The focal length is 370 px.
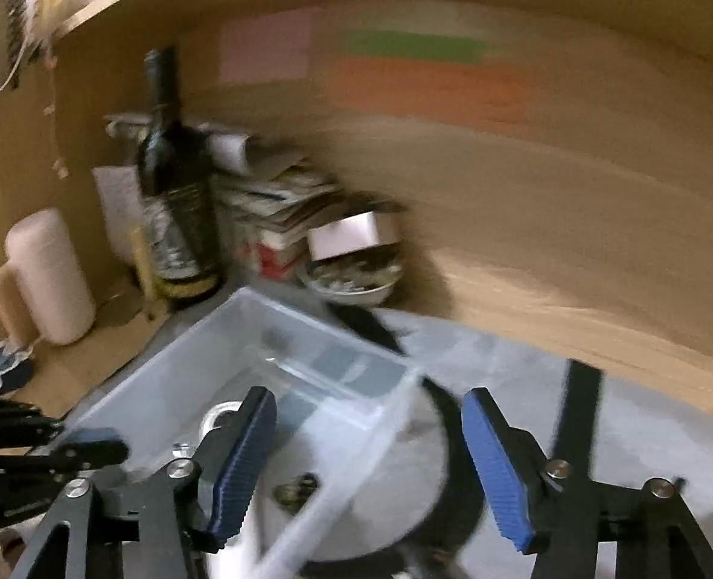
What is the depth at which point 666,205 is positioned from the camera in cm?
25.6

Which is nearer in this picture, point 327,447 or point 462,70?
point 327,447

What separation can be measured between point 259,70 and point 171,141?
18.3 centimetres

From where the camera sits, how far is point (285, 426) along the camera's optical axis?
10.99 inches

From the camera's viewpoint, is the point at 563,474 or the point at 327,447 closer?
the point at 563,474

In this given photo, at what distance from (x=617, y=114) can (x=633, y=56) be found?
60mm

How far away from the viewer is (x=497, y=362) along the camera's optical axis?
0.34 metres

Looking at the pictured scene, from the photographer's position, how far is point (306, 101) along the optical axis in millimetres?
391

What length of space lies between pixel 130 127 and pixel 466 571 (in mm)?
520

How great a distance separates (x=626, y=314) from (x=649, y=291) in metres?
0.04

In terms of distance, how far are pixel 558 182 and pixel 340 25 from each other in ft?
0.90

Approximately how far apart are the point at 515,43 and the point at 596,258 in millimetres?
224

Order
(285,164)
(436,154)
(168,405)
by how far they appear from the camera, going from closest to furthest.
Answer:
(168,405) < (436,154) < (285,164)

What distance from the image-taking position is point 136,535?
0.06 m

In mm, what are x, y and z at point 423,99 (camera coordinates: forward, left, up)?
(333, -65, 189)

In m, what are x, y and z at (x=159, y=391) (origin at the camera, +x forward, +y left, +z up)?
(0.241, 0.146, -0.074)

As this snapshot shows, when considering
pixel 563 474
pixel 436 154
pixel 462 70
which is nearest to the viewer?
pixel 563 474

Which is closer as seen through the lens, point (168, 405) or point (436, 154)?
point (168, 405)

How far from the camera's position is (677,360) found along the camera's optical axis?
1.006 feet

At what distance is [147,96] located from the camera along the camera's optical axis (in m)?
0.40

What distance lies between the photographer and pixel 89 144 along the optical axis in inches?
13.84

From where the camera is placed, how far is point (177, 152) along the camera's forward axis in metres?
0.29

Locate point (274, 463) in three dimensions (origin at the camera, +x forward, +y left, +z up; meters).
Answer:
(0.251, 0.061, -0.128)
